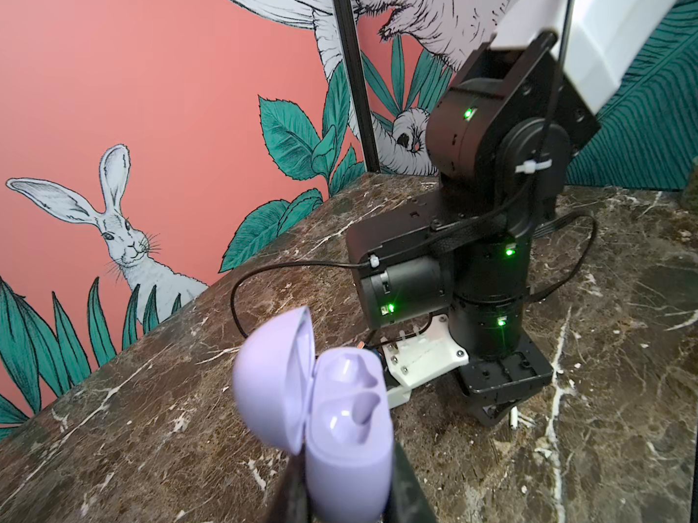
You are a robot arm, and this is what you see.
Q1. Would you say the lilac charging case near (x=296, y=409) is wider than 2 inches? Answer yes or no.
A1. No.

